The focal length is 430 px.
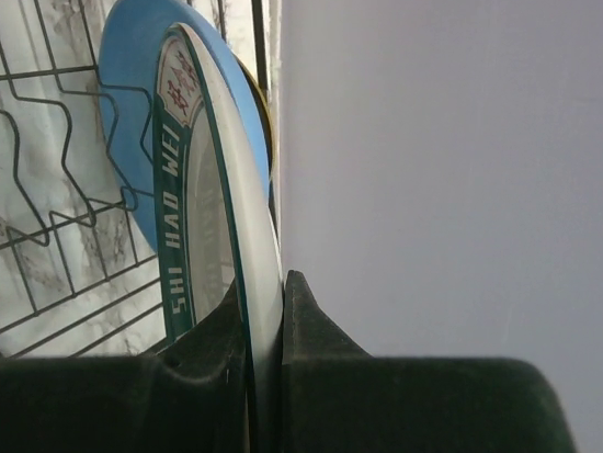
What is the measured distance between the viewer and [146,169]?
13.34 inches

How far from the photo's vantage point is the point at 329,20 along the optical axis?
474 mm

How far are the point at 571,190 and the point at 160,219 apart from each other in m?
0.350

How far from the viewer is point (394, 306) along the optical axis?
0.528 meters

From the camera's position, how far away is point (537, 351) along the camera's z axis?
438 mm

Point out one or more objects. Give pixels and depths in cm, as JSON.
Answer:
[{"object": "blue plate", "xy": [127, 89], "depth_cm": 30.6}]

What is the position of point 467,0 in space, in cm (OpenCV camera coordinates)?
(15.1, -20.6, 39.0)

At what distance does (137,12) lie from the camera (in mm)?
260

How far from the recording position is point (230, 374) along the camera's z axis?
0.066 m

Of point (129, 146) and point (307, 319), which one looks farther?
point (129, 146)

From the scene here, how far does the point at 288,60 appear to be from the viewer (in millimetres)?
518

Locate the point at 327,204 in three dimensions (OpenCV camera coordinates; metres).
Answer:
(0.032, -0.028, 0.544)

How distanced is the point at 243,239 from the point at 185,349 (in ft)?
0.092

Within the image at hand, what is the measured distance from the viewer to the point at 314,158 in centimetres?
53.6

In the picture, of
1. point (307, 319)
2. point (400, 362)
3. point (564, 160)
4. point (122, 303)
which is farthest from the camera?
point (122, 303)

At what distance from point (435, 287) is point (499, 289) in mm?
68

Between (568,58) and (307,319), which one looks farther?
(568,58)

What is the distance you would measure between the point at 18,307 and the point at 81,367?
365 millimetres
